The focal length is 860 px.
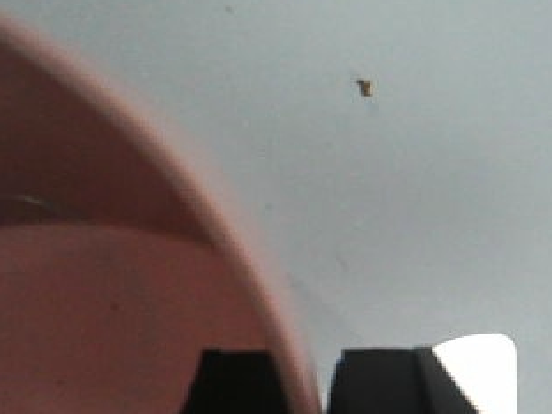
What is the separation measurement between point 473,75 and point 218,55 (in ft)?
0.178

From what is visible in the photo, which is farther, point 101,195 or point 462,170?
point 462,170

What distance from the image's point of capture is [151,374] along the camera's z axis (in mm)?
164

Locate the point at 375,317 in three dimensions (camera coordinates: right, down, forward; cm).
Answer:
(2.1, 2.4, 18.4)

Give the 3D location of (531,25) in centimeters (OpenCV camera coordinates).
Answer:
(5.5, -3.9, 18.2)

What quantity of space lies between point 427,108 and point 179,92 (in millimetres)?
52

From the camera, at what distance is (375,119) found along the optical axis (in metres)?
0.181

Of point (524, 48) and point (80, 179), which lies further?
point (524, 48)

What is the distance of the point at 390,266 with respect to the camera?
7.24 inches

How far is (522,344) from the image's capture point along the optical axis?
186 mm

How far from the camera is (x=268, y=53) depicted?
17.8 centimetres

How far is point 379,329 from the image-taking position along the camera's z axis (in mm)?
185

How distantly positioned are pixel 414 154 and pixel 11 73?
84 mm

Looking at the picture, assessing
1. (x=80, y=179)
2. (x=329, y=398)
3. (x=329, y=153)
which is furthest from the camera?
(x=329, y=153)

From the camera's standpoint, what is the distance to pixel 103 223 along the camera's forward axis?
6.40 inches

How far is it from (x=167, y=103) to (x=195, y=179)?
0.017 metres

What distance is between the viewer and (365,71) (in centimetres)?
18.1

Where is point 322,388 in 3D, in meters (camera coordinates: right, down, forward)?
(0.010, 0.038, 0.183)

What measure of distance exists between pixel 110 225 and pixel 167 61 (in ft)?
0.122

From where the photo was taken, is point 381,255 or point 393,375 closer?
point 393,375

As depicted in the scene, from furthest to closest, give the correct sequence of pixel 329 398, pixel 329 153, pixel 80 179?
pixel 329 153, pixel 80 179, pixel 329 398

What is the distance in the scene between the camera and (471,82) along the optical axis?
182 millimetres
